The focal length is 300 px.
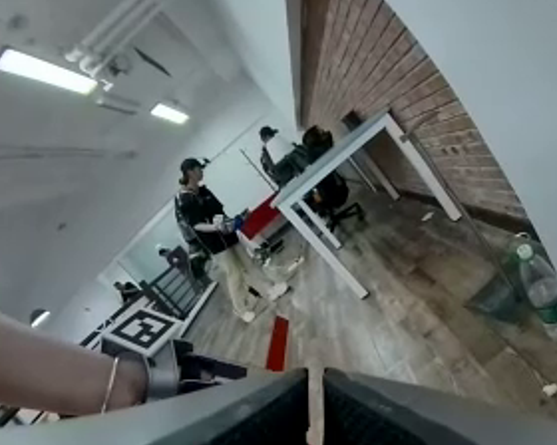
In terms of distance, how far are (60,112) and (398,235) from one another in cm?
407.3

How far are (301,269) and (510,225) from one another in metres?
2.164

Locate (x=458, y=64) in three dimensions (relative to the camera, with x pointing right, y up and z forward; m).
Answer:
(0.340, 0.309, 0.479)

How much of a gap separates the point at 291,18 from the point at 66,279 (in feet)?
18.915

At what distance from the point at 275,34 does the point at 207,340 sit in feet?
10.316

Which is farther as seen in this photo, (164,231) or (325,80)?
(164,231)

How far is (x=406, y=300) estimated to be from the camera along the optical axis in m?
1.311

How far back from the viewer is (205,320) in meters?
4.298

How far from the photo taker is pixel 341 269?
160.6 cm

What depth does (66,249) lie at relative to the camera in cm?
499.1

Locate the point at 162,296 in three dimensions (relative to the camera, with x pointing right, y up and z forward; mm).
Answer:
(-2017, -1276, 5046)

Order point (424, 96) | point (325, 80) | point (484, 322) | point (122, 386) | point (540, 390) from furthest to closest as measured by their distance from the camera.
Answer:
point (325, 80), point (424, 96), point (484, 322), point (540, 390), point (122, 386)

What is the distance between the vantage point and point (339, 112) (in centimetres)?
241.1

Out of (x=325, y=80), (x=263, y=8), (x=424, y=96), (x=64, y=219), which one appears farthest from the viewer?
(x=64, y=219)

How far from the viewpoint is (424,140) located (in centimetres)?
134.4

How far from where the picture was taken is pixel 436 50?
1.685 ft

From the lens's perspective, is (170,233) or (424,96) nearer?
(424,96)

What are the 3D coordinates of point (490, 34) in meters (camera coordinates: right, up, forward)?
(0.320, 0.296, 0.353)

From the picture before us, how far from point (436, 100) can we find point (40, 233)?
248.54 inches

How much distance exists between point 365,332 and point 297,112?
3.154 meters

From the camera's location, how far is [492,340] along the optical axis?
30.59 inches

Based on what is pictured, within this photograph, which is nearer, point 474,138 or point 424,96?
point 474,138

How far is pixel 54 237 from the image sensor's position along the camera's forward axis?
16.161 ft
